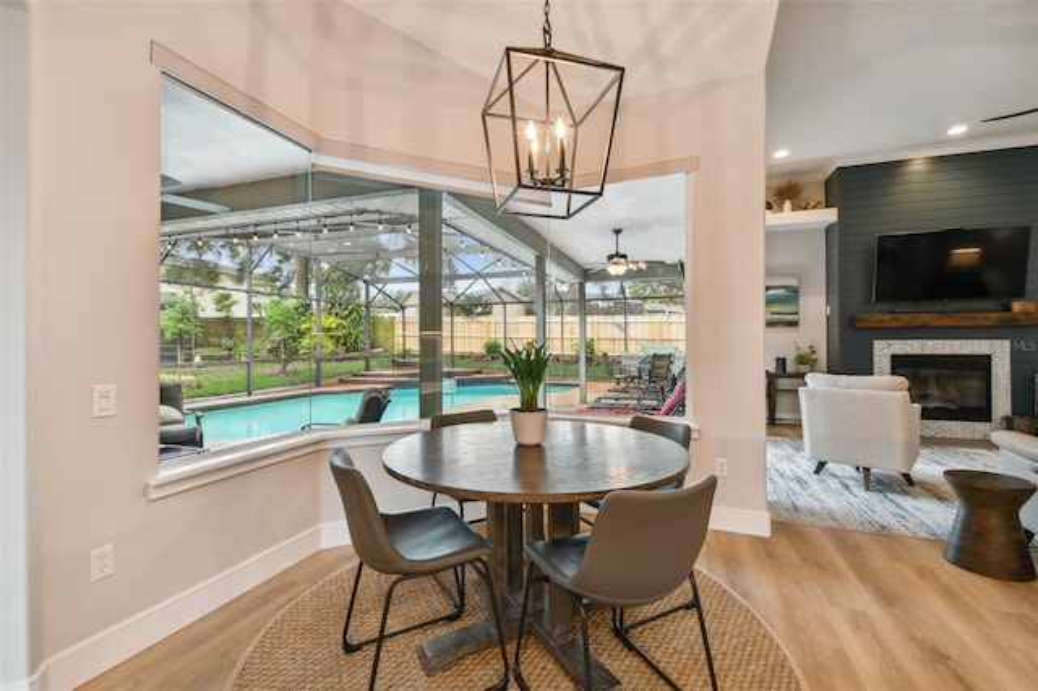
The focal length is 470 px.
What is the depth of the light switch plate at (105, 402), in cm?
185.3
